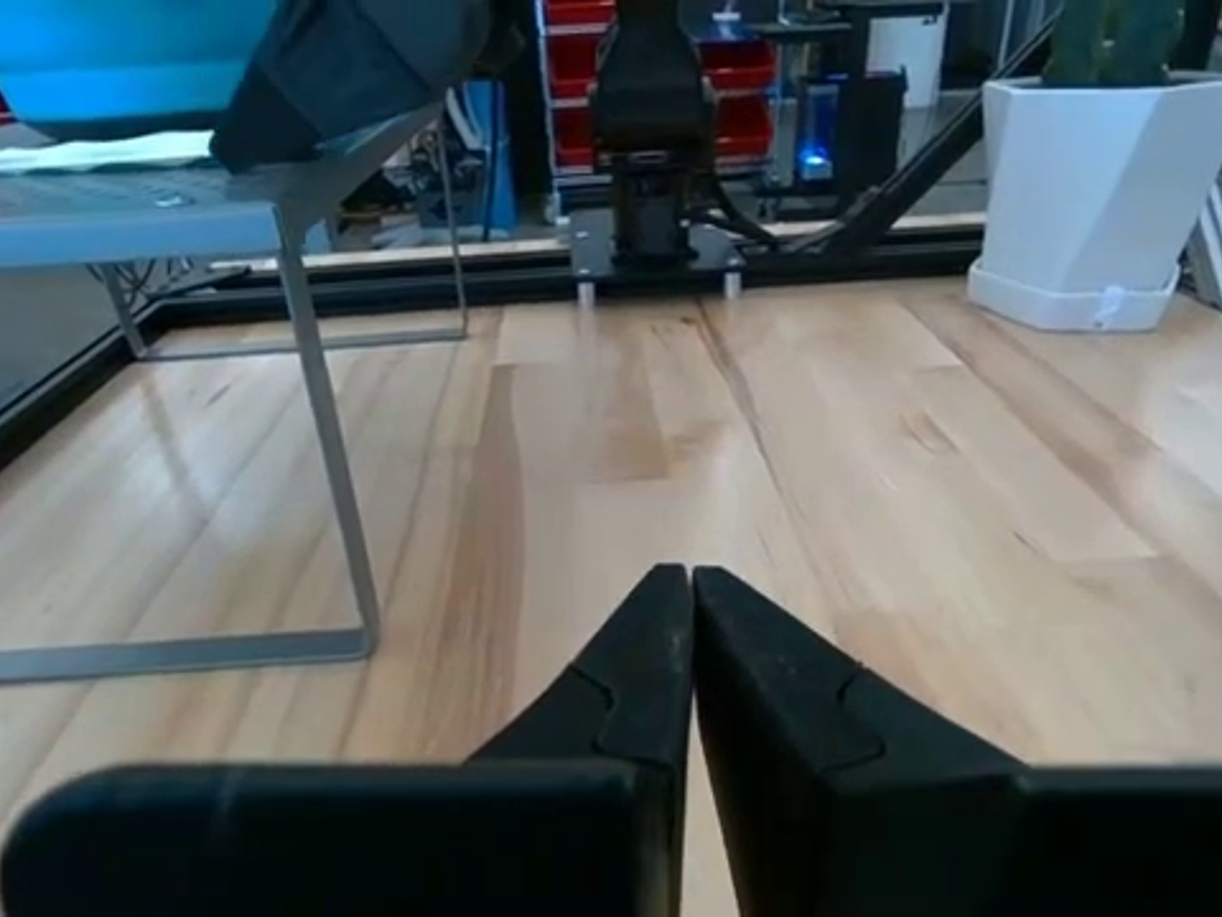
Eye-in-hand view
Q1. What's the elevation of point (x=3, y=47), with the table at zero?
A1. It's 18.8 cm up.

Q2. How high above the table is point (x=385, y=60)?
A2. Its height is 18.1 cm.

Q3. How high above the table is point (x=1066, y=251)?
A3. It's 5.0 cm up.

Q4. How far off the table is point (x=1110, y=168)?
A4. Its height is 9.9 cm.

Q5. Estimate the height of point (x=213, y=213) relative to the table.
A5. Its height is 15.0 cm.

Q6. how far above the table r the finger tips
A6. The tips are 12.2 cm up.

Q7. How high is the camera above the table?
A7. It's 19.3 cm up.

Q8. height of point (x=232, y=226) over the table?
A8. Its height is 14.6 cm.

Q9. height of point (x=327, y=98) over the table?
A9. Its height is 17.2 cm.

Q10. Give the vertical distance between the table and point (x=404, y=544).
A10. Its height is 0.0 cm.

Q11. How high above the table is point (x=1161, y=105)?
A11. It's 13.3 cm up.

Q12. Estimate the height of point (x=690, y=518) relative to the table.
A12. Its height is 0.0 cm.

